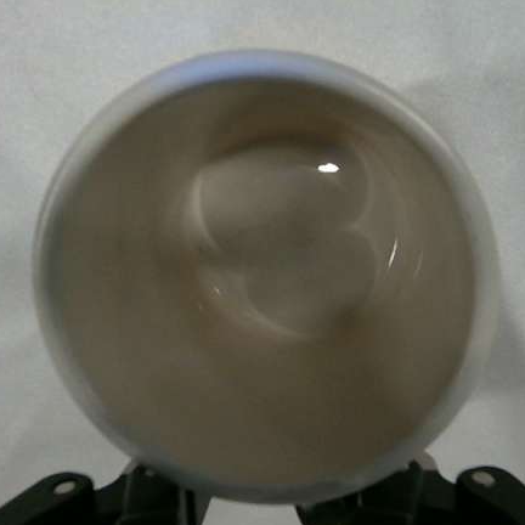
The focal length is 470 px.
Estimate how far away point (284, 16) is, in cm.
17.6
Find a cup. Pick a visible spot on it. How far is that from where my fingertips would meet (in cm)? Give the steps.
Where the fingertips would meet: pixel (288, 423), depth: about 16.4 cm
Cup: pixel (269, 280), depth: about 17.7 cm
Ahead = object depth - fingertip depth = 17.7 - 16.4 = 1.3 cm
Right of the fingertips: about -0.8 cm
Down from the fingertips: about -4.9 cm
Distance = sqrt(ahead^2 + right^2 + down^2) = sqrt(1.3^2 + (-0.8)^2 + (-4.9)^2) = 5.1 cm
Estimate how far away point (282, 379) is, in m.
0.15
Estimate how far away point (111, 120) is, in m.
0.11
